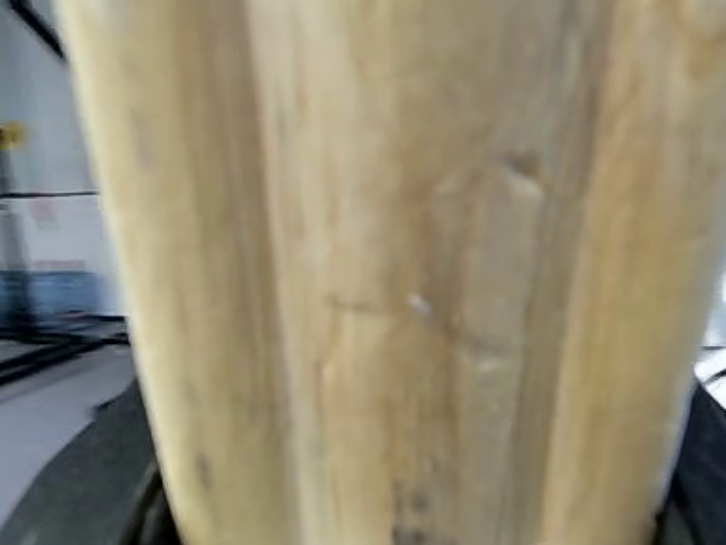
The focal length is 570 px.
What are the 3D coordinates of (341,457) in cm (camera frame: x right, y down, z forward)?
(-0.2, 1.8, 5.7)

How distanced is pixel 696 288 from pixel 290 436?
0.040m

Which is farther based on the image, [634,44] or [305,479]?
[305,479]

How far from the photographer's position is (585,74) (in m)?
0.039

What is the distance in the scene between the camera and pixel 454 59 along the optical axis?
40 millimetres

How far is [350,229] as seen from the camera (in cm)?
4.6

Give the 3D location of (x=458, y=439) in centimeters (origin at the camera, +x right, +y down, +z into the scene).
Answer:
(0.9, 1.6, 5.5)

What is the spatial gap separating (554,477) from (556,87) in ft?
0.122

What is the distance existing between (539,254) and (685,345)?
1.7cm

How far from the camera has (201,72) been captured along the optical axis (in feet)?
0.141

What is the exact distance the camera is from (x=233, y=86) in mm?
43

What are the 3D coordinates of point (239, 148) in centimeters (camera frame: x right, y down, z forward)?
(-0.9, -1.0, 4.5)

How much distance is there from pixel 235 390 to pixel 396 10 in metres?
0.036

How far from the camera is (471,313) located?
0.159 ft

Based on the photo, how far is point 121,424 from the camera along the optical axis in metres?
0.069

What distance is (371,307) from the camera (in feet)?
0.162

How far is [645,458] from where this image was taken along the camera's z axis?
5.4 cm
